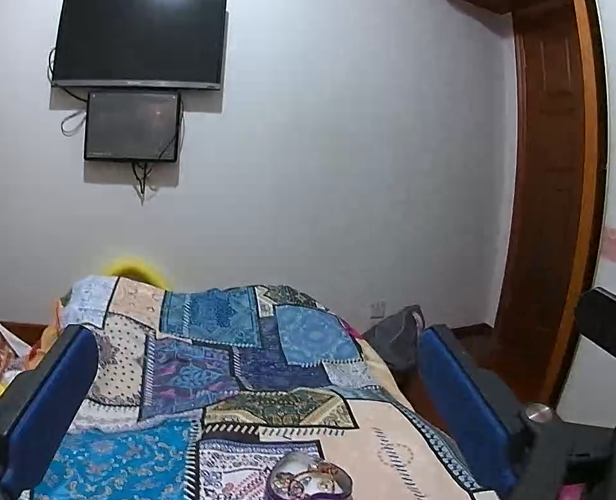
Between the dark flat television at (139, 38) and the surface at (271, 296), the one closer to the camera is the surface at (271, 296).
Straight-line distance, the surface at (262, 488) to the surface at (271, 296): sixty-nine centimetres.
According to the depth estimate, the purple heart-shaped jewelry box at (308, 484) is forty-one centimetres from the camera.
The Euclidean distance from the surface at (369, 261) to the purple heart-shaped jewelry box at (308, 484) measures one hundred sixty-two centimetres.
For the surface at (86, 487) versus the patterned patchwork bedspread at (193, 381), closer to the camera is the surface at (86, 487).
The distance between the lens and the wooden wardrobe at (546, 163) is one hundred eighty-seven centimetres.
